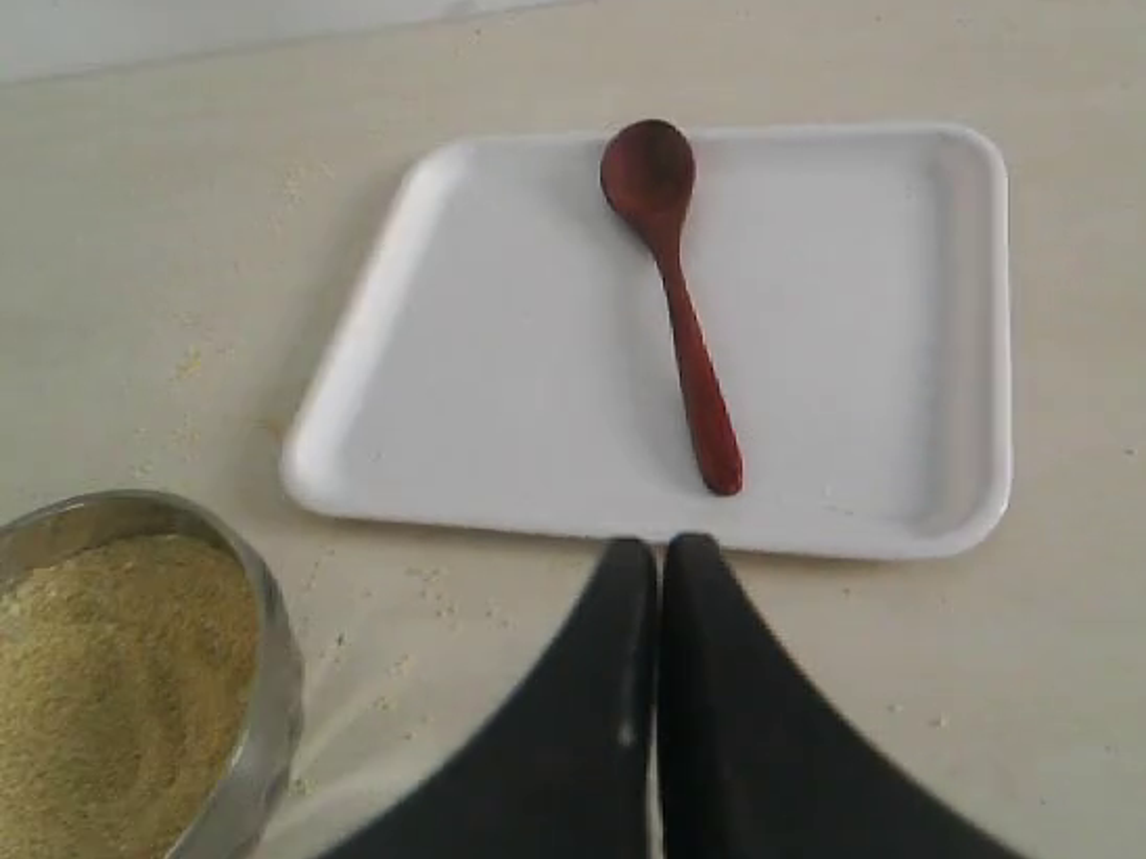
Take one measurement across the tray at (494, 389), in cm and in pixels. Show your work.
True span ≈ 26.2 cm
Opposite edges: (333, 341), (1009, 341)
Span in pixels = 1009 - 333 = 676 px
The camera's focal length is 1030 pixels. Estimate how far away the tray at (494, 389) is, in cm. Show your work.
Depth = focal length * true span / span in pixels = 1030 * 26.2 / 676 = 39.9 cm
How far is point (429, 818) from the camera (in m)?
0.065
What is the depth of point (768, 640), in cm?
9.2
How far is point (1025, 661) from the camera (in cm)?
30.3
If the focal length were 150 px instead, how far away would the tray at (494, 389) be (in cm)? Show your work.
Depth = focal length * true span / span in pixels = 150 * 26.2 / 676 = 5.8 cm
